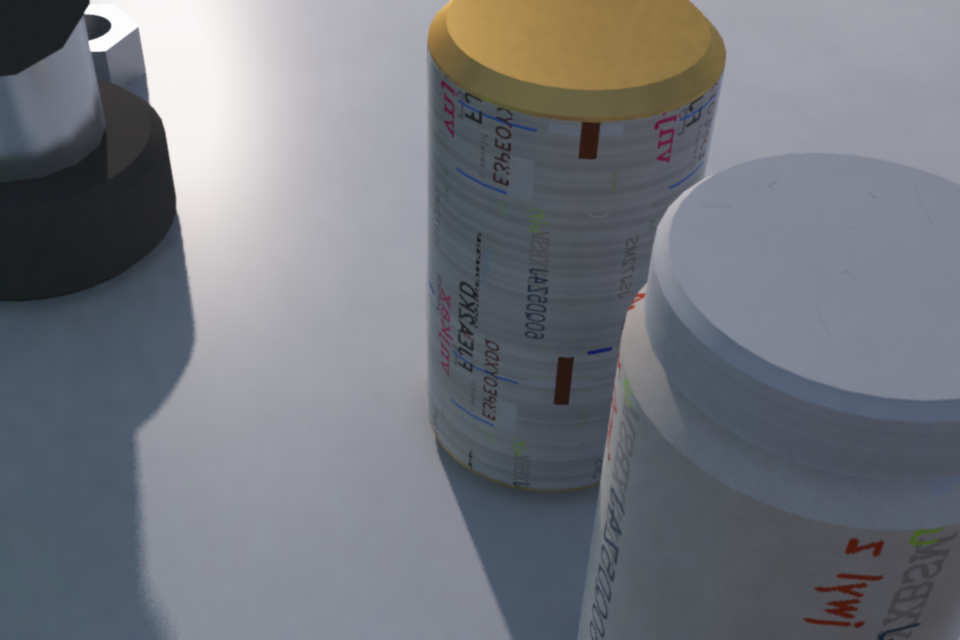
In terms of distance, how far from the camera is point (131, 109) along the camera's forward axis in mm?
393

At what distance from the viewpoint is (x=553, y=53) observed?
251 millimetres

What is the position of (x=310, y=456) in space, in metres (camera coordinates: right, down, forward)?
(-0.046, 0.037, 0.327)

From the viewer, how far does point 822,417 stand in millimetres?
153

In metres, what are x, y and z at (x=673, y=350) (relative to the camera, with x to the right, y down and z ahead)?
(0.027, 0.004, 0.168)

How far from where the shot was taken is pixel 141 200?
373 mm

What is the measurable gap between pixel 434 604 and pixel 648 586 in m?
0.110

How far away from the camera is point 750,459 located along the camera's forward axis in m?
0.165

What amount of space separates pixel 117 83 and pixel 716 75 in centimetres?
28.7

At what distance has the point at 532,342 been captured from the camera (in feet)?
0.921

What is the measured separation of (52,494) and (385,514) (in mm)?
88

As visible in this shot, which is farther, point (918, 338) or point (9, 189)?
point (9, 189)

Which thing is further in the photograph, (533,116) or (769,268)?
(533,116)

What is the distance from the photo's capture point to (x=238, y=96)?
46.9 centimetres

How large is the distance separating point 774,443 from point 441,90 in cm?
12.6

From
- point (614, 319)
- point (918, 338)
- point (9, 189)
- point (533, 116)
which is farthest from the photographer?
point (9, 189)

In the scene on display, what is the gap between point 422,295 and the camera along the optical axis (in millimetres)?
380
